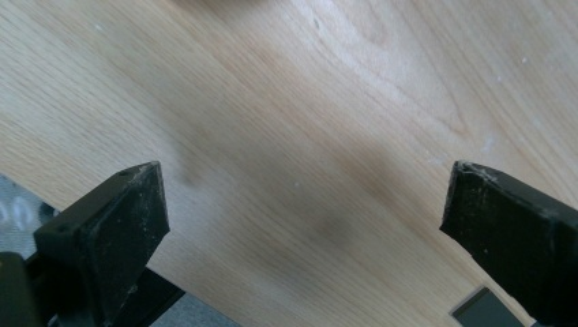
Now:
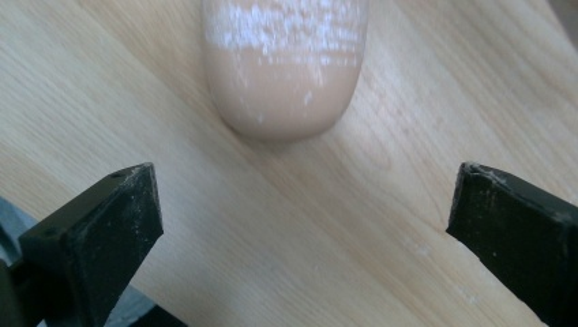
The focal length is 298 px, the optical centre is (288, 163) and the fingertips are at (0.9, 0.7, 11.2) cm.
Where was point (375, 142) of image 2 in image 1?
[363, 3]
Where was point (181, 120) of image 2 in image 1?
out of view
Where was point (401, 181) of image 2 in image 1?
[401, 60]
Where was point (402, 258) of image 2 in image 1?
[410, 170]
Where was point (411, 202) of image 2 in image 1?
[416, 89]
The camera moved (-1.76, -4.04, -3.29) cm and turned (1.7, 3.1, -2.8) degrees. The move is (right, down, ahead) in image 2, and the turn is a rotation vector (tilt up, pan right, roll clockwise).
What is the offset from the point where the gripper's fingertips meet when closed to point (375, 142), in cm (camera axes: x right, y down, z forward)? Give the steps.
In image 1: (363, 3)
Lens distortion: small
Without the rotation = (363, 3) rotated by (-1.7, -3.1, 2.8) degrees = (352, 19)
Disparity in y = 19 - 142 = -123 px
Pixels from centre = 19 - 163 = -144 px
Depth = (focal length * move down - pixels from centre * move ahead) / disparity = (298 * (-4.04) - (-144) * (-3.29)) / (-123) = (-1203.92 - 473.76) / (-123) = -1677.68 / (-123) = 13.6 cm
Right of the camera = (x - centre x) * depth / focal length = (375 - 288) * 13.6 / 298 = 4.0 cm
Down from the camera = (y - centre y) * depth / focal length = (142 - 163) * 13.6 / 298 = -1.0 cm
From the fingertips = (right, down, depth) - fingertips = (4.0, -1.0, 13.6) - (0.9, 0.7, 11.2) = (3.1, -1.7, 2.4) cm
Would closing now pinch that exact spot? no
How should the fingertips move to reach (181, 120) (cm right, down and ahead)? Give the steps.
In image 1: out of view, so can't triangulate
Estimated depth: about 12.3 cm
Right of the camera = (x - centre x) * depth / focal length = (181 - 288) * 12.3 / 298 = -4.4 cm
Down from the camera = (y - centre y) * depth / focal length = (120 - 163) * 12.3 / 298 = -1.8 cm
From the fingertips = (right, down, depth) - fingertips = (-4.4, -1.8, 12.3) - (0.9, 0.7, 11.2) = (-5.3, -2.5, 1.1) cm
Would closing now pinch that exact spot? no
